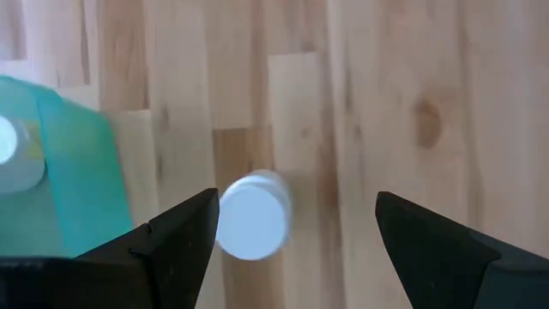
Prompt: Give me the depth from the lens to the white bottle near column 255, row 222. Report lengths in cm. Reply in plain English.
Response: I'd say 13.3 centimetres.

